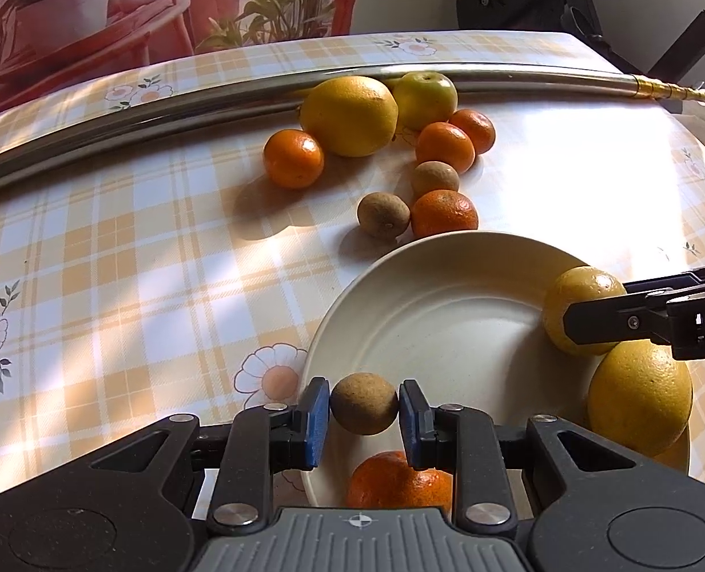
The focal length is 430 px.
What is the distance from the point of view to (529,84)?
348 mm

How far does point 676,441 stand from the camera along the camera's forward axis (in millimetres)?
146

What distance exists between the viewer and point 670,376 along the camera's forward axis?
0.481 feet

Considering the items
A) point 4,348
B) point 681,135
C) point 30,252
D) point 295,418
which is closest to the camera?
point 295,418

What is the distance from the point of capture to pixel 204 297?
0.211m

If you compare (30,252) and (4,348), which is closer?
(4,348)

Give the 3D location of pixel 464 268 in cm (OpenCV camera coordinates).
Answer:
(5.8, -0.9, 21.8)

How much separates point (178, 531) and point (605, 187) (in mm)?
358

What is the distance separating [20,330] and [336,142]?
0.220m

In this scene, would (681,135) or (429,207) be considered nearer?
(429,207)

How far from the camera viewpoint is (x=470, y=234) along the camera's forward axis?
0.702 feet

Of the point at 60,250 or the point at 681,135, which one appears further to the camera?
the point at 681,135

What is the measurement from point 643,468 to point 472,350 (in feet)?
0.464

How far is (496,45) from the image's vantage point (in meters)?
0.430

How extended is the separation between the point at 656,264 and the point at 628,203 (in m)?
0.062

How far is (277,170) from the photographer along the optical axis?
239 millimetres

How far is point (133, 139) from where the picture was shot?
25.9cm

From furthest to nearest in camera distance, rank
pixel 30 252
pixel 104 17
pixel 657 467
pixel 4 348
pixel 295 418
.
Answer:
pixel 104 17
pixel 30 252
pixel 4 348
pixel 295 418
pixel 657 467

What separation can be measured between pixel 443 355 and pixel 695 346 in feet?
0.391

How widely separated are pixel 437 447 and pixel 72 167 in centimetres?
30.2

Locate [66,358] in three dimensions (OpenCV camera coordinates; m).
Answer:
(-0.147, 0.037, 0.182)

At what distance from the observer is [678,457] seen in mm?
153

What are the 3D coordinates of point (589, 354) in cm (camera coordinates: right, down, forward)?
(11.7, 3.4, 18.7)
